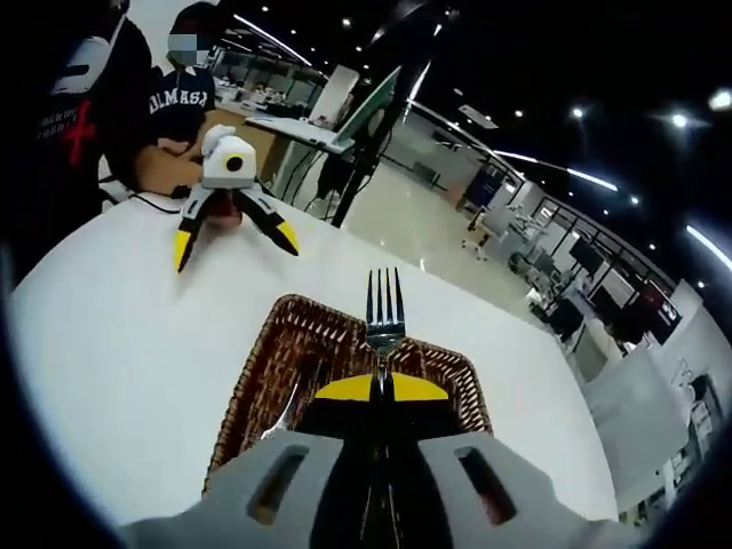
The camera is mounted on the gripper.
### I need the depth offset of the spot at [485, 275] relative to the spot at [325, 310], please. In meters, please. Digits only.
3.28

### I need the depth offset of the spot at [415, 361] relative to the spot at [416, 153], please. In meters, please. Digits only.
-4.95

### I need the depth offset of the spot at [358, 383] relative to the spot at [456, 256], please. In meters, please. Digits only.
-3.41

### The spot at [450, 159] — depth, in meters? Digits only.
5.16

